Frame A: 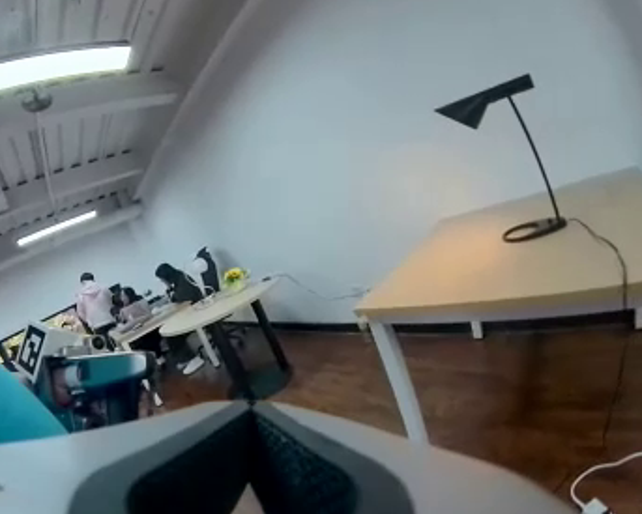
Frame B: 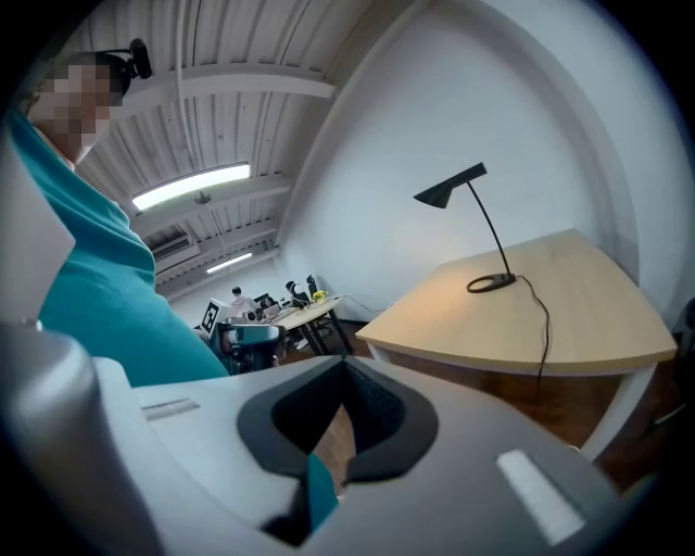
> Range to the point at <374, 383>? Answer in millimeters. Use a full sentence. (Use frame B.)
From where the picture was taken, the point at <374, 383> is about 75 millimetres away.
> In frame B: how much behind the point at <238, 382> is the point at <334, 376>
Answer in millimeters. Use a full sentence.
The distance from the camera to the point at <334, 376> exceeds that to the point at <238, 382> by 29 millimetres.
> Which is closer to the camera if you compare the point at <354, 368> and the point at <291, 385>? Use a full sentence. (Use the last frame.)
Weighing the point at <354, 368> against the point at <291, 385> for camera distance, the nearer is the point at <291, 385>.
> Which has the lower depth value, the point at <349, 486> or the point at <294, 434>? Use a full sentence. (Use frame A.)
Between the point at <349, 486> and the point at <294, 434>, the lens is nearest to the point at <349, 486>.
